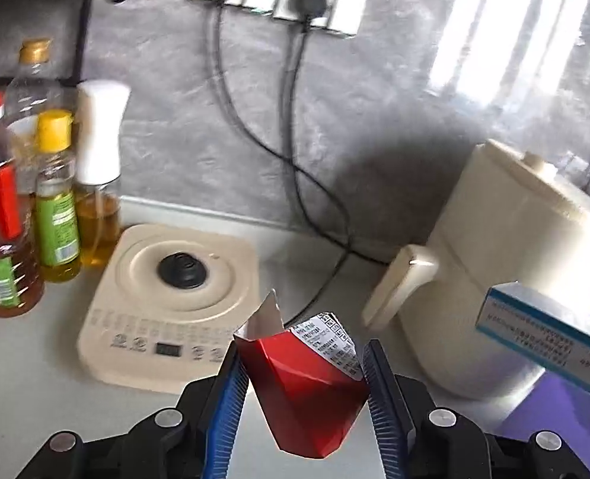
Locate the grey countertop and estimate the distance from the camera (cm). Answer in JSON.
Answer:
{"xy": [25, 389], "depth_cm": 23.5}

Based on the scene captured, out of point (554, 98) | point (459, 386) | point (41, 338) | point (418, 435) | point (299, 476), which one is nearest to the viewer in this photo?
point (418, 435)

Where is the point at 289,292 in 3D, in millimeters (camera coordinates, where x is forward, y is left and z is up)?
(450, 7, -65)

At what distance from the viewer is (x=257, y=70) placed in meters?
0.37

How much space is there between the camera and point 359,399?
0.339 feet

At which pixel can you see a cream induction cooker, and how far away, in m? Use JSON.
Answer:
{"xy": [174, 306], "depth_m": 0.342}

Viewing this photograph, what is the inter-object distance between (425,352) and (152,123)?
407 mm

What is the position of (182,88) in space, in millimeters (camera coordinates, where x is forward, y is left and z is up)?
(369, 124, 169)

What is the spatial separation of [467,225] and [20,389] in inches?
18.11

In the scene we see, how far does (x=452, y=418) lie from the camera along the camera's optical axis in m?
0.07

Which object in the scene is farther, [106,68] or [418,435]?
[106,68]

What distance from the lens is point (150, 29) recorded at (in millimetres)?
325

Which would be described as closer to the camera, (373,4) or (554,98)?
(373,4)

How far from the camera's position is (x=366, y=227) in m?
0.50

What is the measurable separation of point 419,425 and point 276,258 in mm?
421

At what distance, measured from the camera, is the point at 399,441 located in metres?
0.07

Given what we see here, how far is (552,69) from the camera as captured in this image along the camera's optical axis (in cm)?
37.7

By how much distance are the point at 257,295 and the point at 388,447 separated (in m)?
0.32

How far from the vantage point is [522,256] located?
0.28 m

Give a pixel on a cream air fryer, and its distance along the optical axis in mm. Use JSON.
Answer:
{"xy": [512, 265], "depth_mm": 292}
